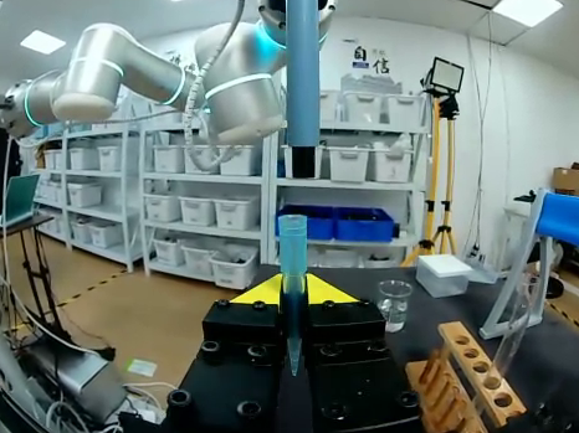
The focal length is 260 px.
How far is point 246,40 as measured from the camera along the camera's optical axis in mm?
296

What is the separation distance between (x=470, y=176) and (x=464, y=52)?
135.3 centimetres

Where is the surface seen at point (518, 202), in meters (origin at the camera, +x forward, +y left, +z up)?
(1.707, -2.077, 0.037)

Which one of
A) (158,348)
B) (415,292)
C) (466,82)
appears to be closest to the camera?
(415,292)

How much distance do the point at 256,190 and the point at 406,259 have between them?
4.721 feet

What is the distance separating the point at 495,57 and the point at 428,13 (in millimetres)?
1030

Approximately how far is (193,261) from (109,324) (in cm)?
92.0

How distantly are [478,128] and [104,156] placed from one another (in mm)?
3783

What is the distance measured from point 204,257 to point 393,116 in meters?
1.827

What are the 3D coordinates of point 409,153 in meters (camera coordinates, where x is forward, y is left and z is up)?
(1.631, -0.825, 0.418)

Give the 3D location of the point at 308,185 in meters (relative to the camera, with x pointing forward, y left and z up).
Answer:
(1.845, -0.136, 0.220)

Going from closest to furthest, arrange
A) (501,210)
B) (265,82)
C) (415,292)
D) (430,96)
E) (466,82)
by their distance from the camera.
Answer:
(265,82)
(415,292)
(430,96)
(466,82)
(501,210)

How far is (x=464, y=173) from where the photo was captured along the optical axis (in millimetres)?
2133

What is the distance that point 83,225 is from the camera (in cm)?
233.7

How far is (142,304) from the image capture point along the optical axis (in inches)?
67.36

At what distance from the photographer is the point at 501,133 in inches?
78.97

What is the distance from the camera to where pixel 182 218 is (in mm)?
2220

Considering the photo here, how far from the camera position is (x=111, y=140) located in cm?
257.6

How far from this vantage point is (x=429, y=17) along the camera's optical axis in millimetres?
1769

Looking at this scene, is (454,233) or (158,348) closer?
(158,348)

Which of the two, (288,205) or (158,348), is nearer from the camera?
(158,348)

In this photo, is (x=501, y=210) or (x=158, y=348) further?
(x=501, y=210)

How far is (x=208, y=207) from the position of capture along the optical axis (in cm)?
202.9
